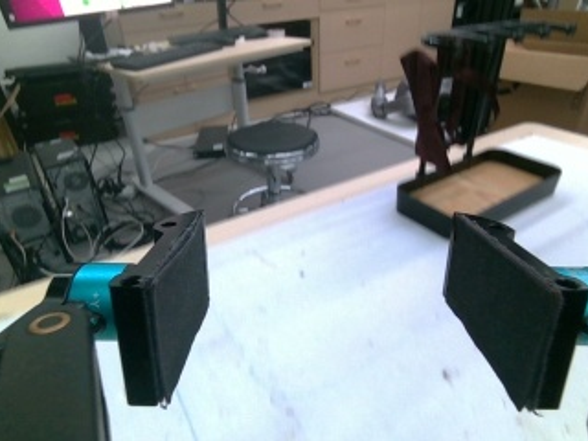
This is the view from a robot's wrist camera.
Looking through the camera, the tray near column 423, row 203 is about 0.43 m away.
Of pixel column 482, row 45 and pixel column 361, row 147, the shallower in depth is pixel column 482, row 45.
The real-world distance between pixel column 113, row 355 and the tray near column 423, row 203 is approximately 0.33 m.
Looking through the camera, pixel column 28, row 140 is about 2.38 m away.
